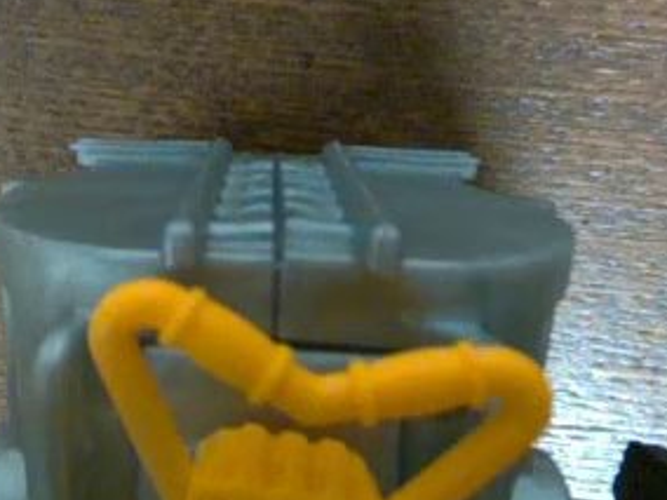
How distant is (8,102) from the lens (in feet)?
0.356

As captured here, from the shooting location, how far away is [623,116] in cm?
11.7

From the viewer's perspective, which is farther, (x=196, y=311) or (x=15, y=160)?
(x=15, y=160)

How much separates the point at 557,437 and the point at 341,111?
6.4cm

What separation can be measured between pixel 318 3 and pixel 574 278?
0.188ft

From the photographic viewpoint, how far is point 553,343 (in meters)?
0.126

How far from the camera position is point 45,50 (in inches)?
4.21

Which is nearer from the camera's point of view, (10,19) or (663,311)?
(10,19)

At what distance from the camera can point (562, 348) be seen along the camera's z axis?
0.126 metres

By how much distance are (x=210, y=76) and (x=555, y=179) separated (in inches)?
2.11

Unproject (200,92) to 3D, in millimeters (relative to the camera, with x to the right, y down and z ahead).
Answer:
(-20, -23, 110)

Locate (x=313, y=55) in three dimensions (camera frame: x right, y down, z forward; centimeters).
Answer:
(-0.3, -2.8, 11.0)

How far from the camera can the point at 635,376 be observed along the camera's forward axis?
0.129 meters

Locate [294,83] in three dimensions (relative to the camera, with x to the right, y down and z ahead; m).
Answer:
(-0.006, -0.024, 0.111)

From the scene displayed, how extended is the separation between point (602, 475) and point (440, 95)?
0.226ft

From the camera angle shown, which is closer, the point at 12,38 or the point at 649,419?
the point at 12,38

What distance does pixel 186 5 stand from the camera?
4.20 inches

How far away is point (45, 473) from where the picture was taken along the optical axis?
2.06 inches

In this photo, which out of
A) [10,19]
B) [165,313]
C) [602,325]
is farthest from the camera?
[602,325]

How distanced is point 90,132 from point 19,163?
1.2 centimetres

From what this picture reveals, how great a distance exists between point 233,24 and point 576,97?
5.1cm

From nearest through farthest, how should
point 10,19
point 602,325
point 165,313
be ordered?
point 165,313
point 10,19
point 602,325

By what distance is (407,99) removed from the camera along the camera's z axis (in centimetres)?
11.3
